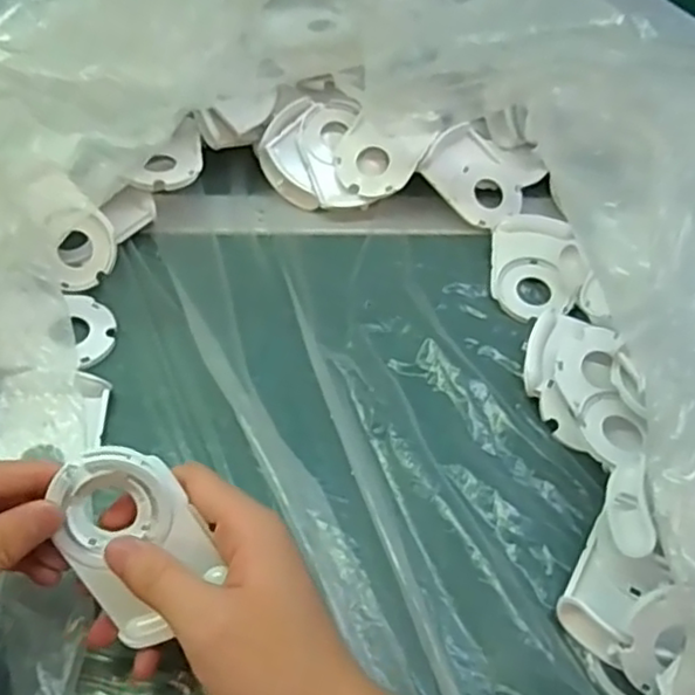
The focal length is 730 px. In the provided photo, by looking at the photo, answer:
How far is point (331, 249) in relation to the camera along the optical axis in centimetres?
50.3

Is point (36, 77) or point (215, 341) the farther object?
point (215, 341)

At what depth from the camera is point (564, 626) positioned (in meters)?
0.35

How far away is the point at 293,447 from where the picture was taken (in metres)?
0.40

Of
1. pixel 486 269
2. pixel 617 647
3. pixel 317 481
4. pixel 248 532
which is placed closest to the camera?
pixel 248 532

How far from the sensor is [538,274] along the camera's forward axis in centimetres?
49.7

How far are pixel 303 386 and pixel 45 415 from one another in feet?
0.46

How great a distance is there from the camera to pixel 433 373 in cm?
44.0

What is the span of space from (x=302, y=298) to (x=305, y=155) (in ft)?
0.41

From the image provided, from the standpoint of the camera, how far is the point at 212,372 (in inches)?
16.59

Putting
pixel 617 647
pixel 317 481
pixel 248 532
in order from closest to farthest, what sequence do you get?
pixel 248 532
pixel 617 647
pixel 317 481

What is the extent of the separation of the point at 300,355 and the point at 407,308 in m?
0.08

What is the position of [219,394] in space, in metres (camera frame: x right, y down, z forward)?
(-0.073, 0.027, 0.414)

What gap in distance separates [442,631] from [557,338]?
18.5 cm

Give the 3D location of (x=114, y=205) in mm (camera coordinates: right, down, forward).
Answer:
(-158, -96, 491)

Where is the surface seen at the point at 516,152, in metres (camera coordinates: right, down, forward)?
(0.130, -0.149, 0.556)

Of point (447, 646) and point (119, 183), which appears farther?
point (119, 183)

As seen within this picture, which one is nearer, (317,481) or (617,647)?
(617,647)

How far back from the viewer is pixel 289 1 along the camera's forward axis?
0.56 meters

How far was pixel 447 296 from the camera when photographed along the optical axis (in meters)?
0.49

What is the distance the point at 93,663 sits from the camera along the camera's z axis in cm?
33.1

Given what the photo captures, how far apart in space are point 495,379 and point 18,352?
0.899 feet

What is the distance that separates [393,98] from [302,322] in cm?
16.0
